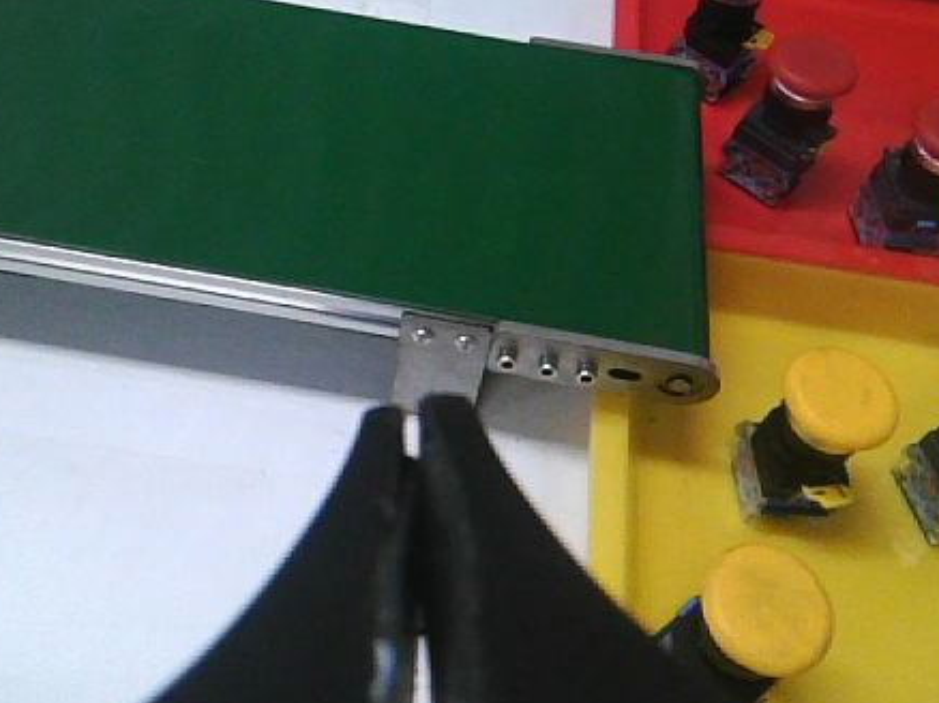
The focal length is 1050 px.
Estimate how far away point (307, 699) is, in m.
0.063
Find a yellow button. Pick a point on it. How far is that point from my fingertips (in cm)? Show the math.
Where the fingertips would meet: pixel (434, 485), depth ≈ 11.7 cm
Yellow button: pixel (768, 611), depth ≈ 30.8 cm
Ahead = object depth − fingertip depth = 30.8 − 11.7 = 19.1 cm
Right of the fingertips ≈ 10.2 cm
Down from the fingertips ≈ 8.8 cm
Total distance = √(ahead² + right² + down²) = √(19.1² + 10.2² + 8.8²) = 23.4 cm
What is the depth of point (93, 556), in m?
0.381
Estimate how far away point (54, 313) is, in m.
0.445
